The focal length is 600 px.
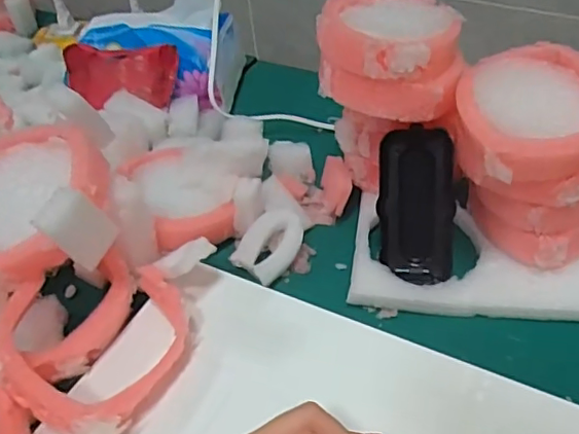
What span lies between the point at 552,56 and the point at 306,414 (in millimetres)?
276

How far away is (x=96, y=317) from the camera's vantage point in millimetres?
393

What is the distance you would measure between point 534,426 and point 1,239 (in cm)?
33.3

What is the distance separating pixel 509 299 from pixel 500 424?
0.302 feet

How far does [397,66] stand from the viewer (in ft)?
1.19

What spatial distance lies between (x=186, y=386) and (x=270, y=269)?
10.1 cm

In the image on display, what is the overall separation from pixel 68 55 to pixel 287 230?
268mm

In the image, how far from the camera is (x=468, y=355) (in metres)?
0.38

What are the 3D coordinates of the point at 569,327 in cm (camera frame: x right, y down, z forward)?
(18.7, 7.4, 38.8)

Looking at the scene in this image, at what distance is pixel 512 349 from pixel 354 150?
183mm

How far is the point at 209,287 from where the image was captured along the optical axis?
434 mm

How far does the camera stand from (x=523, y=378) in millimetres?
365

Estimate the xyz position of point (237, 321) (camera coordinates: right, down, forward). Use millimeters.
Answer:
(-35, 70, 408)

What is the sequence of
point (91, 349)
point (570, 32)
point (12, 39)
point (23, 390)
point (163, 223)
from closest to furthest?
point (23, 390)
point (91, 349)
point (163, 223)
point (570, 32)
point (12, 39)

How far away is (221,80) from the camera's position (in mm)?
568

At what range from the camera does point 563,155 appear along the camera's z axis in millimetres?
338

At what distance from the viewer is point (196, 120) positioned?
1.804ft

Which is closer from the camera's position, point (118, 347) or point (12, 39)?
point (118, 347)

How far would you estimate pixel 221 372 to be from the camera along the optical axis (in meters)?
0.38

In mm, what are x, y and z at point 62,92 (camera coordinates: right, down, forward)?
(-206, -114, 567)

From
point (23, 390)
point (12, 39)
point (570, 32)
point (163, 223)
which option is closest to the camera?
point (23, 390)

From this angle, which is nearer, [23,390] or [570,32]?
[23,390]

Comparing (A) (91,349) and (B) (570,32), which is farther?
(B) (570,32)
